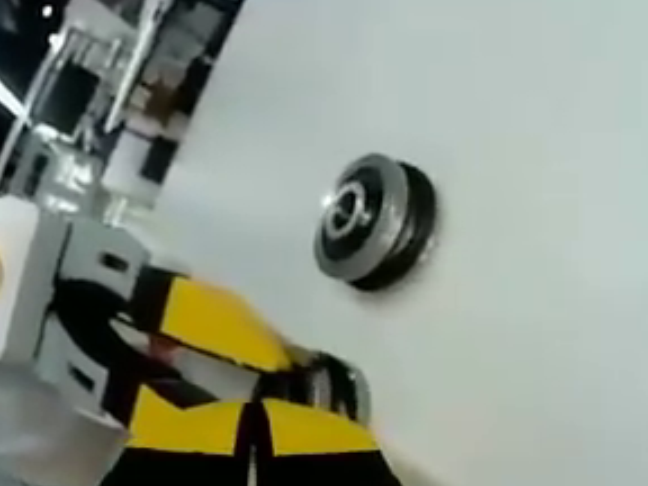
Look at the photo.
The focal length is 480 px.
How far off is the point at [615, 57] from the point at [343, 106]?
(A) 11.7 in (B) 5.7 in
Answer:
B
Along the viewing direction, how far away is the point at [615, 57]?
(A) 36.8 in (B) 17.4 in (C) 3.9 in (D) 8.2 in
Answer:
C
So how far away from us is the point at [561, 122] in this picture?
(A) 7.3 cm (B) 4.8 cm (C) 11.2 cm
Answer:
C
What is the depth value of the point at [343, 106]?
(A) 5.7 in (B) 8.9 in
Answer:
B
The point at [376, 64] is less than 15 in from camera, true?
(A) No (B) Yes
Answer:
B
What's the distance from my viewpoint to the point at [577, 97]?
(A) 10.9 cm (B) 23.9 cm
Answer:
A
